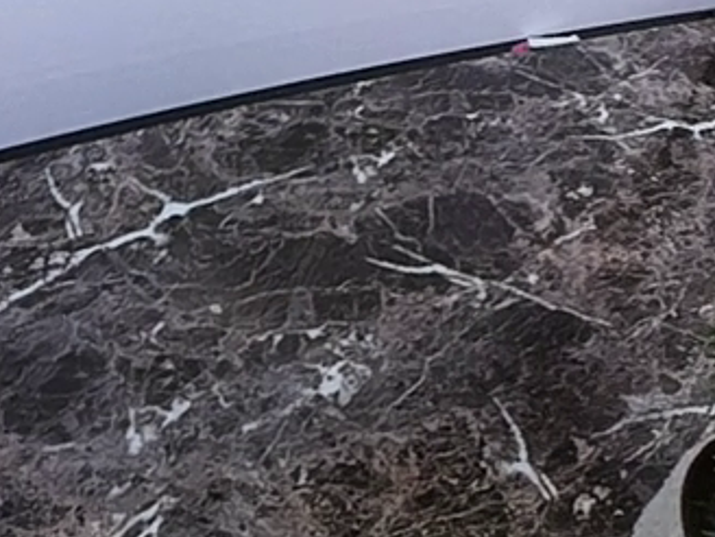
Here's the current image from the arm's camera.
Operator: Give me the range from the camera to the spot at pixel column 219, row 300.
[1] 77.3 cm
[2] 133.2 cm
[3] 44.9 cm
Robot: 3
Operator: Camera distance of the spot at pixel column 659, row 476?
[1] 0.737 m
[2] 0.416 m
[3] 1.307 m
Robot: 2
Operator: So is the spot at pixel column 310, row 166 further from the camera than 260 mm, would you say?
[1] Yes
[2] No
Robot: 1
